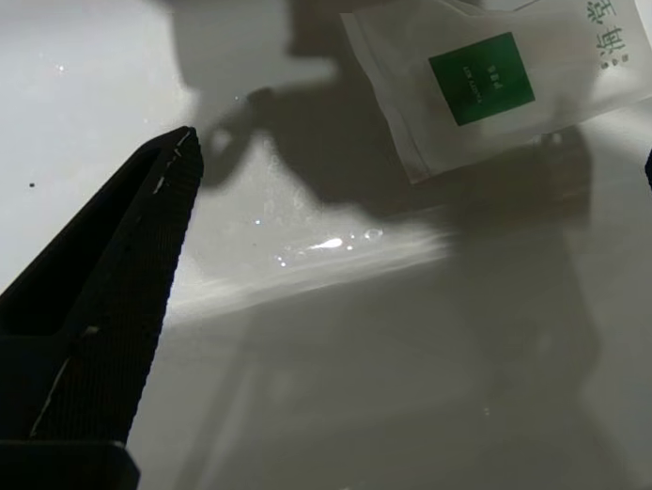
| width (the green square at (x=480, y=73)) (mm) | 27 |
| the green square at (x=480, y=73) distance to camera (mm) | 201 |
